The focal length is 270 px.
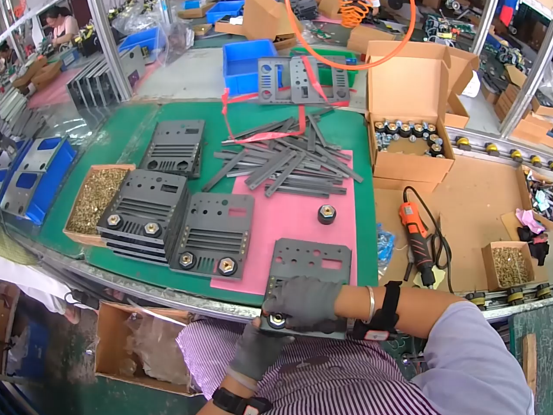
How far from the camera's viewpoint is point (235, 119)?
2.466 ft

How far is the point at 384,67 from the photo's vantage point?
0.596 meters

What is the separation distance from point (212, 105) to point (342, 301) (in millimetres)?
733

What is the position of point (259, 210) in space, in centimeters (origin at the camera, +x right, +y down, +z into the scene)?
(-3.7, 0.7, 58.1)

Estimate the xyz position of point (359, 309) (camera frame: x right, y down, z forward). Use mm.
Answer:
(115, 147, 346)

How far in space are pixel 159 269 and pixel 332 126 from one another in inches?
23.10

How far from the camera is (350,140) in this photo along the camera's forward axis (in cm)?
70.5

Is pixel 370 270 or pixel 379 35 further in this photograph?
pixel 379 35

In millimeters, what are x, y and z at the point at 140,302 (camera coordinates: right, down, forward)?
(-434, 307, 733)

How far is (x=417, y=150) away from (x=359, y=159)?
0.166 m

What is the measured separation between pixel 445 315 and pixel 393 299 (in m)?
0.089

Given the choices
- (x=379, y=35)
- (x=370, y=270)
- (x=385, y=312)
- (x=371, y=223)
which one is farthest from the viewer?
(x=379, y=35)

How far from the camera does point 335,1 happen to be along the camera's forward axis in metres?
1.198

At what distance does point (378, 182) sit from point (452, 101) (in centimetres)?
54.0

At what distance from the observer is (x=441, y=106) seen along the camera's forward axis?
23.70 inches

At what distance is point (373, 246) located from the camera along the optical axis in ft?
1.734

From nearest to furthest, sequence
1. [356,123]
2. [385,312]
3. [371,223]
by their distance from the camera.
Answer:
[385,312]
[371,223]
[356,123]

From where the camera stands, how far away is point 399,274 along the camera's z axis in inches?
22.12

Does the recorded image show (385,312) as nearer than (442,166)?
Yes

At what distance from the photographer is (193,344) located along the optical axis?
54.7cm

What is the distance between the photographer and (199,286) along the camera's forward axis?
0.498 meters

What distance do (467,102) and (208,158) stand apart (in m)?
1.073

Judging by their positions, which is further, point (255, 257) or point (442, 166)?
point (442, 166)
